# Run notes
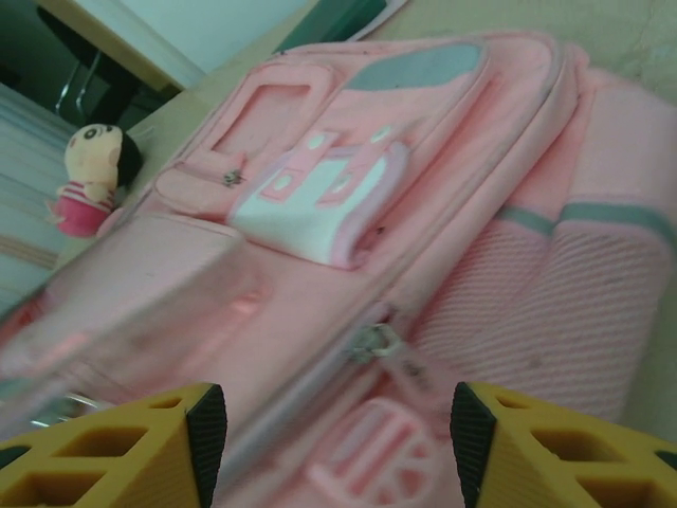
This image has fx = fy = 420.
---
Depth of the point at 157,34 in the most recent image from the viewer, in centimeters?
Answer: approximately 69.3 centimetres
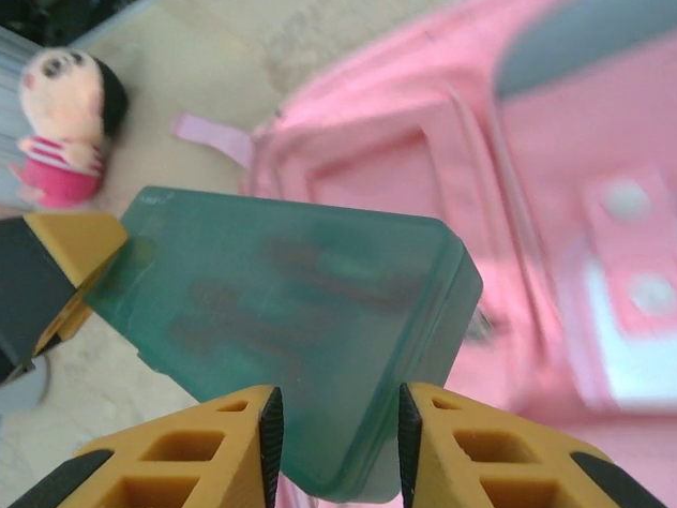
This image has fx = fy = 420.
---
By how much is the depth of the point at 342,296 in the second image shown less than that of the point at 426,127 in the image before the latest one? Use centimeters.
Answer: 10.0 centimetres
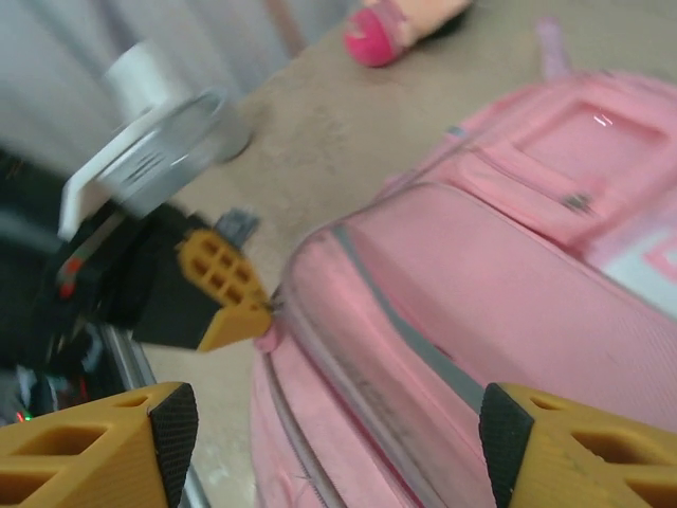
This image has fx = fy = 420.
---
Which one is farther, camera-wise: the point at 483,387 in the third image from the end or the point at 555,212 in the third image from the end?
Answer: the point at 555,212 in the third image from the end
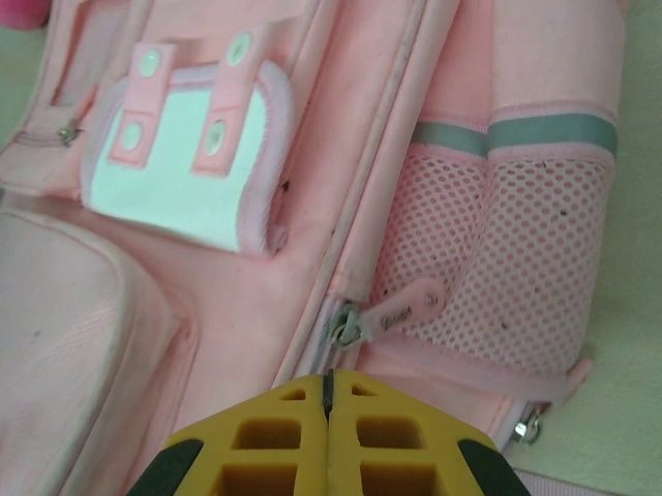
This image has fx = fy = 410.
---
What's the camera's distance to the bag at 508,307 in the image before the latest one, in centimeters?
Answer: approximately 24.8 centimetres
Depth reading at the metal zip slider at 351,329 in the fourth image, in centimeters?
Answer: approximately 12.6 centimetres
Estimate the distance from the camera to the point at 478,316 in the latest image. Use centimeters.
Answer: approximately 12.6 centimetres
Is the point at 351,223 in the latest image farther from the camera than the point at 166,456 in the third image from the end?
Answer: yep
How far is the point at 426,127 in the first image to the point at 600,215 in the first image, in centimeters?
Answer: approximately 9.2 centimetres
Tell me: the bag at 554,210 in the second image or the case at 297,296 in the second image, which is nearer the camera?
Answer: the case
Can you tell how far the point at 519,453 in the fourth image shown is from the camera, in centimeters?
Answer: approximately 16.0 centimetres
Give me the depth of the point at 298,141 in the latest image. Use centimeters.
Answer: approximately 14.8 centimetres
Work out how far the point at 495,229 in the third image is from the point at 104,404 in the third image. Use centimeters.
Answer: approximately 25.3 centimetres
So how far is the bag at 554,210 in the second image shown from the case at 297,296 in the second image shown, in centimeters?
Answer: approximately 11.0 centimetres
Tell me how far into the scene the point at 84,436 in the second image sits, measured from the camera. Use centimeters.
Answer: approximately 45.0 centimetres
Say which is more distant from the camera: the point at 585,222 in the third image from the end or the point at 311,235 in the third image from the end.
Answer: the point at 585,222 in the third image from the end
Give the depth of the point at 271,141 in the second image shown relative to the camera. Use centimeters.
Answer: approximately 24.0 centimetres
